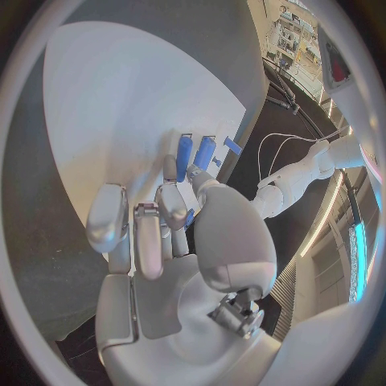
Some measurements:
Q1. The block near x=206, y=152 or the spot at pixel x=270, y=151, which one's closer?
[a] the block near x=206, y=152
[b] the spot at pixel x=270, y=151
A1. [a]

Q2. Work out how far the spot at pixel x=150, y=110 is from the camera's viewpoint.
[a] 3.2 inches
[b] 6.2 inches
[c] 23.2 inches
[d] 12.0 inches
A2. [a]

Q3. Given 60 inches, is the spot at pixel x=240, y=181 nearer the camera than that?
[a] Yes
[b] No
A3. [a]

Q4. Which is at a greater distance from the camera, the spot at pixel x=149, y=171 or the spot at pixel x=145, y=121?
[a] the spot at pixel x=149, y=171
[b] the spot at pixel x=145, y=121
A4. [a]

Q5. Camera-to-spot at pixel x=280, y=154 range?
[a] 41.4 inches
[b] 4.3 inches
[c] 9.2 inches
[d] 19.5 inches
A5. [d]

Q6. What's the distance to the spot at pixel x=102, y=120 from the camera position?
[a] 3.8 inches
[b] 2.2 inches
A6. [b]

